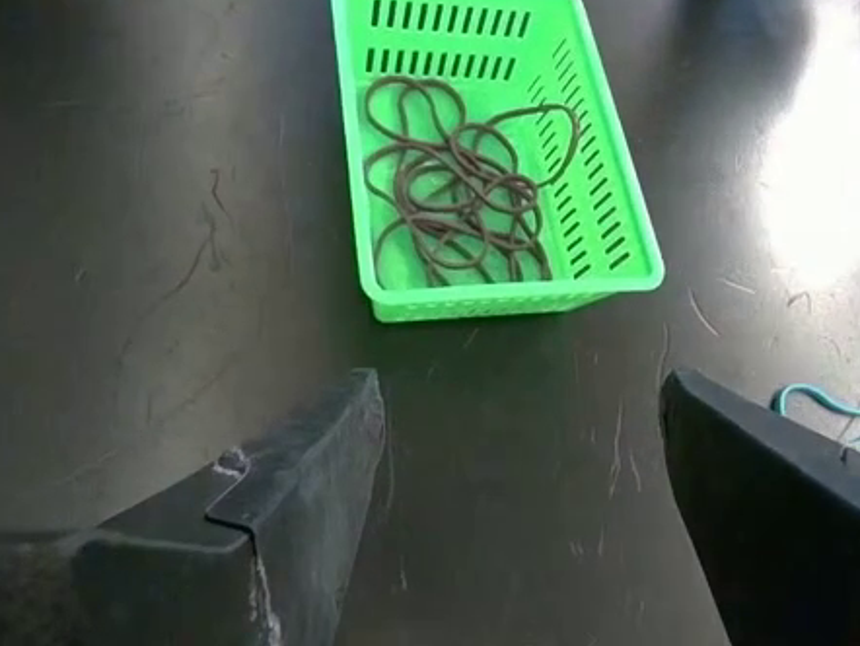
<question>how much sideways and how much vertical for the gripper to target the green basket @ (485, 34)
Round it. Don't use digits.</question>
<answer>left: one centimetre, up: seven centimetres</answer>
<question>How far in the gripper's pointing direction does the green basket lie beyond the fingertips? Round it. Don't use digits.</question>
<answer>twenty-three centimetres</answer>
